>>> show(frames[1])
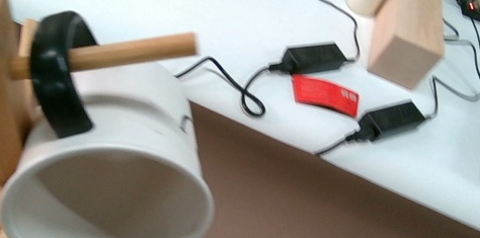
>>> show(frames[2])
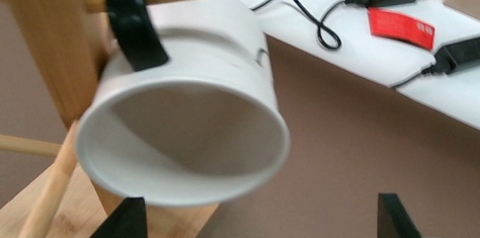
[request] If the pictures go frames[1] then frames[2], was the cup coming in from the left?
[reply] Yes
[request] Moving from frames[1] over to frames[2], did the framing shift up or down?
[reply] Down
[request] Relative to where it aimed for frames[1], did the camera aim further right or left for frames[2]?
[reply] Left
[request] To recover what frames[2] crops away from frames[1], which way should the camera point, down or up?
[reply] Up
